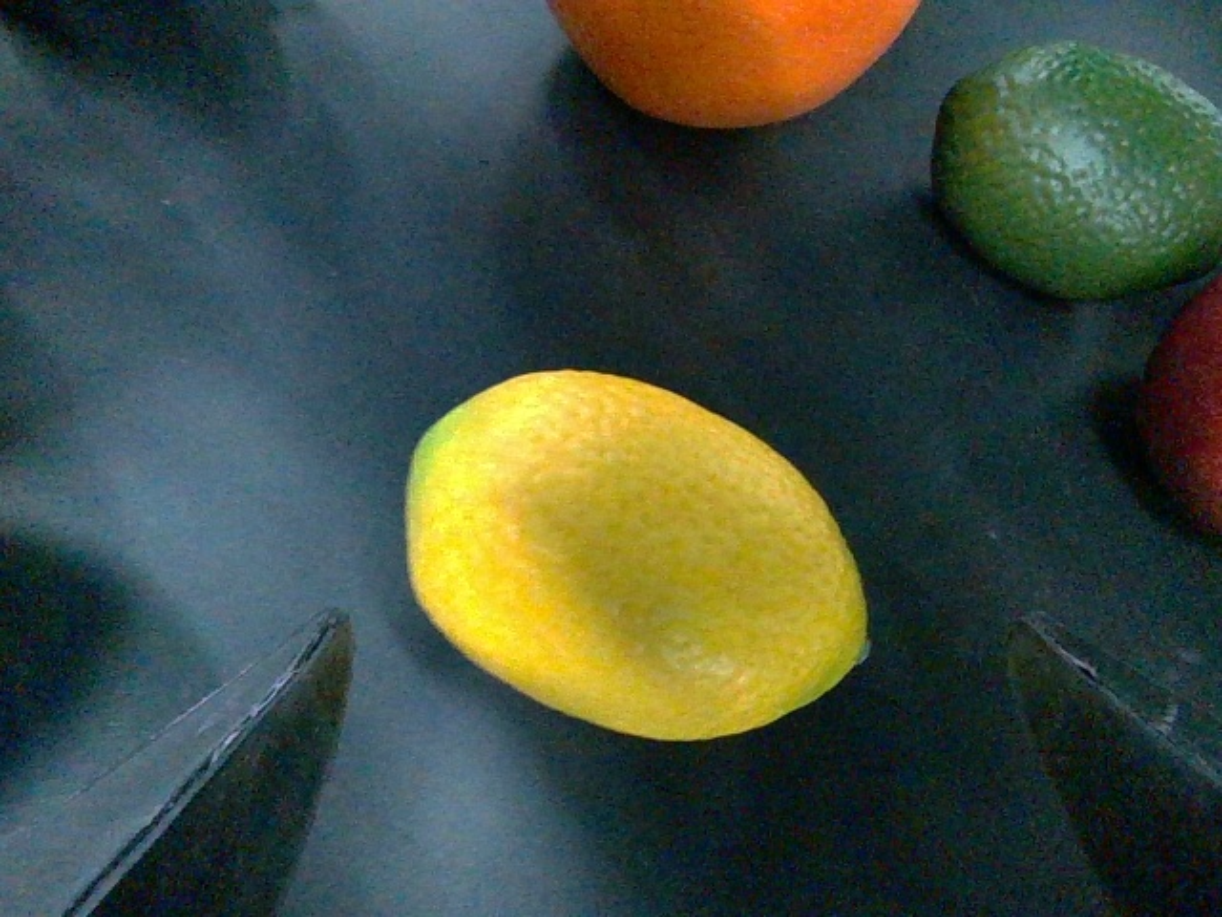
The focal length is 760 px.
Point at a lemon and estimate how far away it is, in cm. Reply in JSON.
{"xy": [631, 554], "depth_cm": 11.3}
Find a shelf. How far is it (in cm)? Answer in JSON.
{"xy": [231, 287], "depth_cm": 17.5}
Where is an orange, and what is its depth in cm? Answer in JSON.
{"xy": [736, 46], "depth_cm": 16.7}
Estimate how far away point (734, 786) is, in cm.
15.2
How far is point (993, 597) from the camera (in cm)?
17.9
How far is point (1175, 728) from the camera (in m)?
0.075
